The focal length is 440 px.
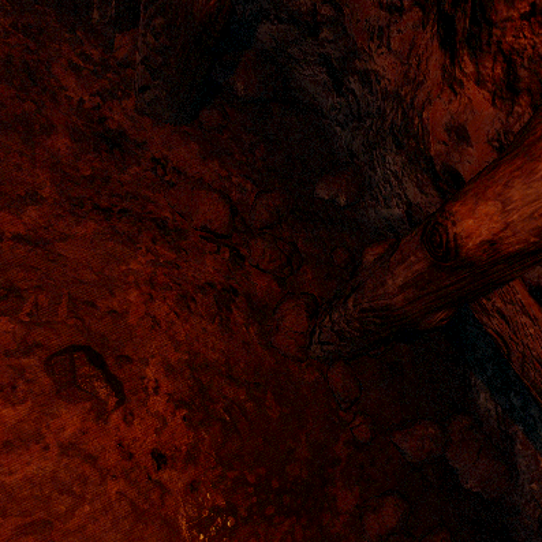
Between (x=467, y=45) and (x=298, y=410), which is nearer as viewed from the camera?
(x=467, y=45)

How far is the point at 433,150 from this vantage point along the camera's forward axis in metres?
2.20

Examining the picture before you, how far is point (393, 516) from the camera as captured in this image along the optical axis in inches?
76.0

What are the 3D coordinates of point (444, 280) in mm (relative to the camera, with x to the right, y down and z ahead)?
(590, 34, 1420)

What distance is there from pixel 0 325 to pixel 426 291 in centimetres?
167

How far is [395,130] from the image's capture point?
96.2 inches

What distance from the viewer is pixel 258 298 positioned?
2.35m

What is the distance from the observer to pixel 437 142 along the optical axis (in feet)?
7.11

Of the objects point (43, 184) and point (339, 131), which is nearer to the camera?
point (43, 184)

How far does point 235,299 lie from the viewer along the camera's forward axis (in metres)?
2.28

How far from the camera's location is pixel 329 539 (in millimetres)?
1888

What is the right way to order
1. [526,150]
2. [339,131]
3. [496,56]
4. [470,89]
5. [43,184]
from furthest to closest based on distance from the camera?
[339,131]
[43,184]
[470,89]
[496,56]
[526,150]

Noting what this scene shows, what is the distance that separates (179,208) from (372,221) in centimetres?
113

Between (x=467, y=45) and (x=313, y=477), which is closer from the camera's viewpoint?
(x=467, y=45)

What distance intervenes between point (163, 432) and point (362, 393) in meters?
1.07

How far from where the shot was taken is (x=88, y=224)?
226cm

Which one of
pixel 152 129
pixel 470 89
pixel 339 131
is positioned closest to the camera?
pixel 470 89

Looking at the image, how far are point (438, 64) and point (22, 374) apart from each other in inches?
86.3

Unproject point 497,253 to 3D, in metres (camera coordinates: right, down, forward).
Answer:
(0.66, -0.05, 1.21)

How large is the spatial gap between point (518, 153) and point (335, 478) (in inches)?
64.6

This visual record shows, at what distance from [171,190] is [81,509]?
4.97 ft

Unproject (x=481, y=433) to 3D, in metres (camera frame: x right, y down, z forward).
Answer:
(1.21, 0.94, 2.28)

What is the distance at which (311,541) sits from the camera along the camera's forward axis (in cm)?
185
